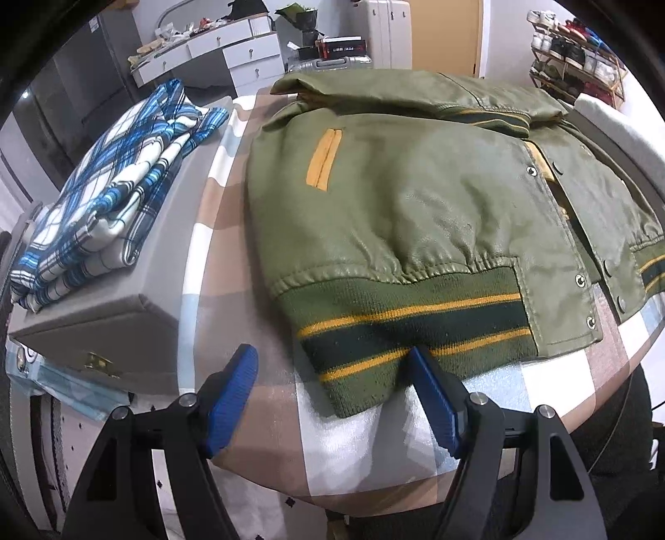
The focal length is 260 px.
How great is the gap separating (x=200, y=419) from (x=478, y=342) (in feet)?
0.421

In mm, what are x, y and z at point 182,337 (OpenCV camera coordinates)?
(-96, 34, 142)

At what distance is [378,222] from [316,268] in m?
0.054

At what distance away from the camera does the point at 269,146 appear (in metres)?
0.217

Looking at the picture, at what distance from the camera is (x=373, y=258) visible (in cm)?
13.2

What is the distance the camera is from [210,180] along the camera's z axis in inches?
8.11

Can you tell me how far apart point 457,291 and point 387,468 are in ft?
0.320

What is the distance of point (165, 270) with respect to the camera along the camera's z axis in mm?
140

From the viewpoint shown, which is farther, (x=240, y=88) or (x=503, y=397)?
(x=240, y=88)

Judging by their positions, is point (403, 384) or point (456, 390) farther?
point (403, 384)

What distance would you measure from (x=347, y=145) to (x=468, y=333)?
0.584 ft

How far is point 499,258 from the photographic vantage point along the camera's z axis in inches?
5.24

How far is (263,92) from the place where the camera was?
373 millimetres

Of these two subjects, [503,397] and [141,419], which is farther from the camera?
[503,397]

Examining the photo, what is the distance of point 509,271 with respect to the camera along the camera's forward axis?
12.9 centimetres

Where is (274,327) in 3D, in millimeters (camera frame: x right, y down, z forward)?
(-33, 24, 144)

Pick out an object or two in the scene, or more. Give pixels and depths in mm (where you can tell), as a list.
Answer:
- grey box (96, 328)
- green jacket (415, 216): 144 mm
- folded blue plaid garment (107, 187)

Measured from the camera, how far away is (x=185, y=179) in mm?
173
